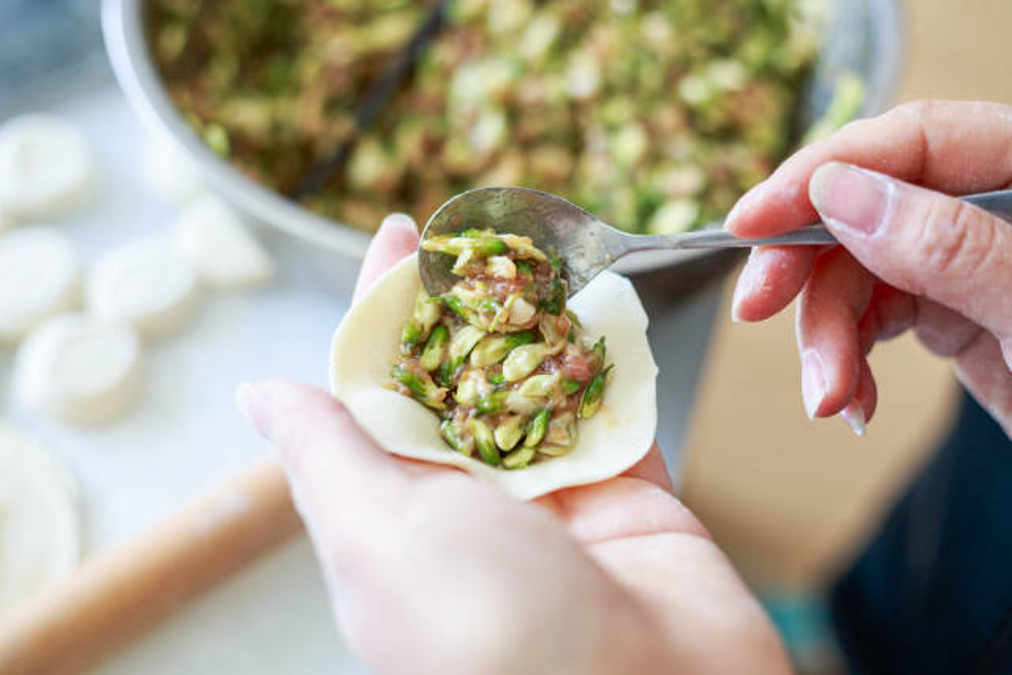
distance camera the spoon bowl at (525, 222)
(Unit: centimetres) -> The depth is 29.3 cm.
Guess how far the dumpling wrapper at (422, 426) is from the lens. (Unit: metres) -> 0.277 m from the camera.
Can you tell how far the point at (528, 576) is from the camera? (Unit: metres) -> Around 0.222 m.
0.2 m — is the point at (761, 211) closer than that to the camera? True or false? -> false
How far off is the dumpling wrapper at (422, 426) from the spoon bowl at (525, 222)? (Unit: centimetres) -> They're about 5.4 cm apart.
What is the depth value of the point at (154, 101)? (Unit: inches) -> Close to 13.8 in.
